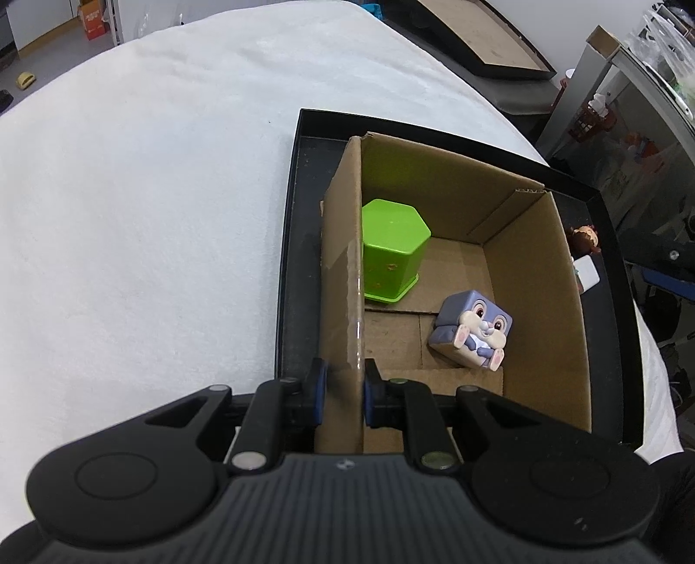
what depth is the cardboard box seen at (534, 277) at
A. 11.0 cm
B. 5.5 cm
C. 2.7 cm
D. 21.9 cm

D

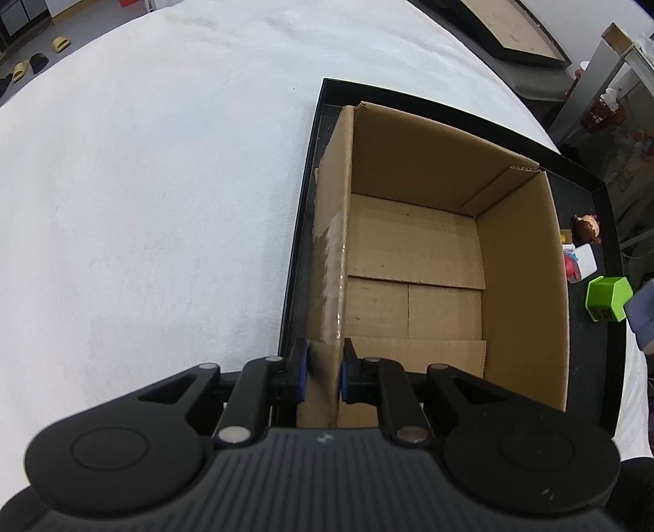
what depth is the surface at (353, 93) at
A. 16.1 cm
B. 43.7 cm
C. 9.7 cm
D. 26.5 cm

D

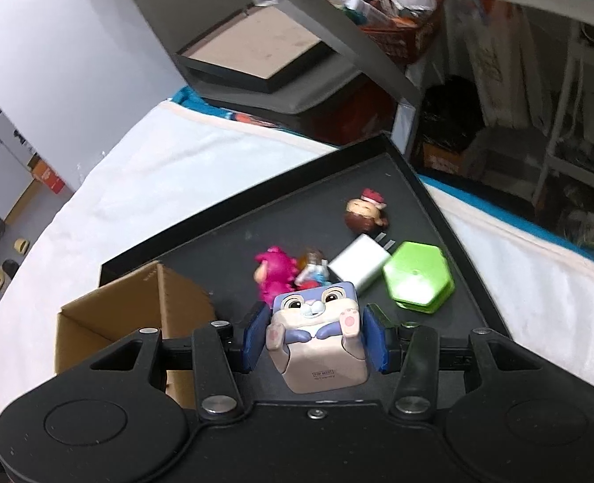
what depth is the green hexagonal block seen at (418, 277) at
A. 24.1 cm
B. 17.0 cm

A

